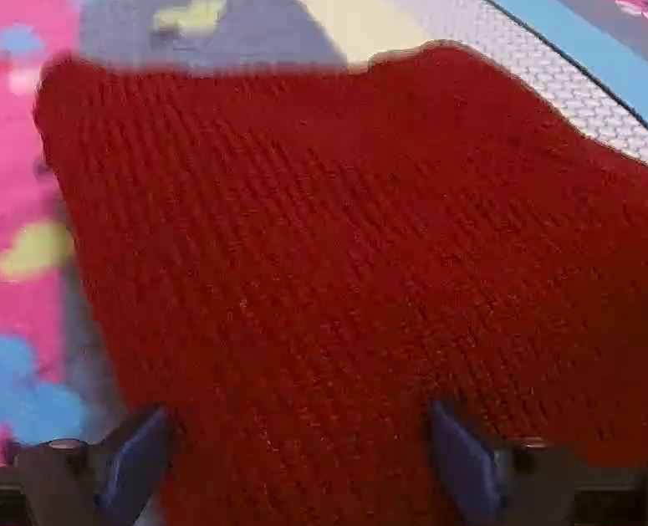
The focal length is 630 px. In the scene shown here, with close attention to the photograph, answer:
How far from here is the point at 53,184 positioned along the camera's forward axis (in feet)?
1.131

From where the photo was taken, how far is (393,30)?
0.524 meters

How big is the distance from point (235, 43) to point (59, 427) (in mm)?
360

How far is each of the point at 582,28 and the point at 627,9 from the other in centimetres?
15.3

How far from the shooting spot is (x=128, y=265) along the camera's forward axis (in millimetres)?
187

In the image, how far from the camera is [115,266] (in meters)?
0.188

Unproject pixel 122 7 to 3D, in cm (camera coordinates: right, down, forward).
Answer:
(-19.4, -24.9, 55.2)

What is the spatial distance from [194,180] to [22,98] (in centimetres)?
29.7

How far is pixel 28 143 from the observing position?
0.378 meters

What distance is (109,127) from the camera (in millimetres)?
231

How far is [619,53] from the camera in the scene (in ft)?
1.781

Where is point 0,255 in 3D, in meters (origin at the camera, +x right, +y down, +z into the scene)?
(-0.170, -0.004, 0.299)

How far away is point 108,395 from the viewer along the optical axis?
0.243 metres

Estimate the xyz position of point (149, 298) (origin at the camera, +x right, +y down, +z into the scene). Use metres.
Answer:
(-0.051, 0.010, 0.178)

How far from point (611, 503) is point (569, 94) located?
17.01 inches

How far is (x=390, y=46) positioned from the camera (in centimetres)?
49.8

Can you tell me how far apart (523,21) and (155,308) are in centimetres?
53.1
